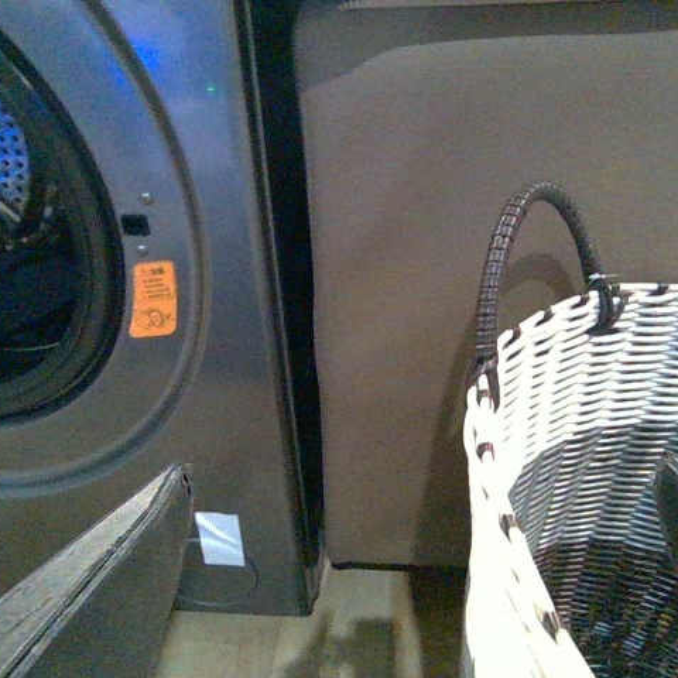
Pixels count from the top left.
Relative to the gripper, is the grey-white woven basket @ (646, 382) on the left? nope
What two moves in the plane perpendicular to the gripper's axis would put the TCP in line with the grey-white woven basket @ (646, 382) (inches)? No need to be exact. right: 8 in, then down: 7 in
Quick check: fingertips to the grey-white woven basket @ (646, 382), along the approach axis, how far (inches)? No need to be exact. approximately 11 in
